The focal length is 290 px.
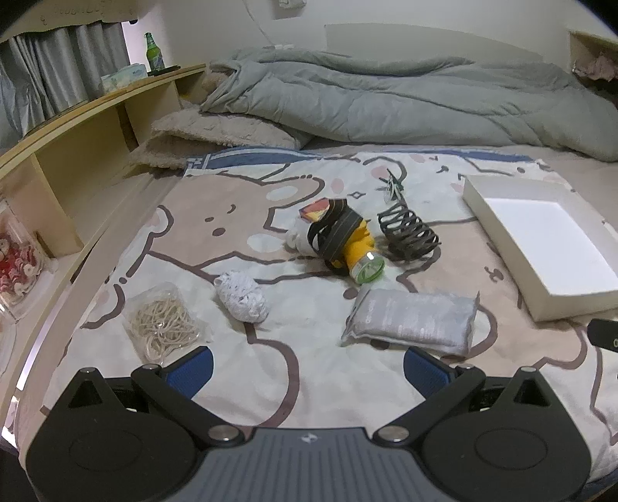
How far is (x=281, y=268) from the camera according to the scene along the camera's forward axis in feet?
1.34

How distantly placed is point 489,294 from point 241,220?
16.73 inches

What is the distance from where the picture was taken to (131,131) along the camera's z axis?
3.011 ft

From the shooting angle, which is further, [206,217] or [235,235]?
[206,217]

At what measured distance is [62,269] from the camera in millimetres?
447

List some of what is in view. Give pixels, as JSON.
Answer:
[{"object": "green bottle", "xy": [153, 52]}]

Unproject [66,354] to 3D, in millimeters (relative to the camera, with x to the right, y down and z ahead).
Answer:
(-333, 101, 284)

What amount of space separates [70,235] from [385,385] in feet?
2.14

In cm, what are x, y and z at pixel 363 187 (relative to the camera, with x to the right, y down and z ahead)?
(11.2, -19.0, 55.7)

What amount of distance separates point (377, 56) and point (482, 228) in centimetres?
104.7

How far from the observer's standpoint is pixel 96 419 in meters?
0.05

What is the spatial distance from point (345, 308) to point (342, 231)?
94mm

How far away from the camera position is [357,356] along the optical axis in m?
0.29

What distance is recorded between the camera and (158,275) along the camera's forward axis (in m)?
0.40

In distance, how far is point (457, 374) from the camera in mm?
91

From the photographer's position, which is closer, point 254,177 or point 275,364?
point 275,364

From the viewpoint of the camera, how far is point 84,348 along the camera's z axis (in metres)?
0.29

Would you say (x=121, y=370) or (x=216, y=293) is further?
(x=216, y=293)
